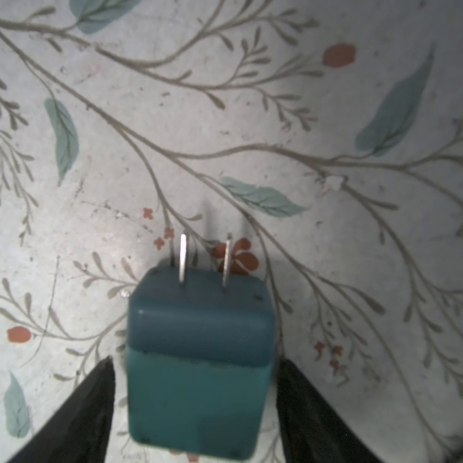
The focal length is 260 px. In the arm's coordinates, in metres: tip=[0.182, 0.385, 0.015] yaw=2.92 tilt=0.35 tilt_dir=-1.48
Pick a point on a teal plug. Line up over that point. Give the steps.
Teal plug: pixel (201, 320)
Going straight down, the gripper lands at: (193, 373)
Gap right in the picture ≈ 0.004 m
Gap up in the picture ≈ 0.029 m
Picture right, in the arm's axes = (cos(yaw), sin(yaw)) = (cos(2.92), sin(2.92)) = (-0.976, 0.220)
Picture up, in the arm's axes = (-sin(yaw), cos(yaw)) = (-0.220, -0.976)
Move = gap right × picture right + gap up × picture up = 0.004 × (-0.976, 0.220) + 0.029 × (-0.220, -0.976) = (-0.010, -0.027) m
New position = tip + move = (0.182, 0.385) + (-0.010, -0.027) = (0.172, 0.358) m
Length of the move = √((-0.010)² + (-0.027)²) = 0.029 m
Lined up before the move (within 0.02 m)? 0.029 ≥ 0.02, so no
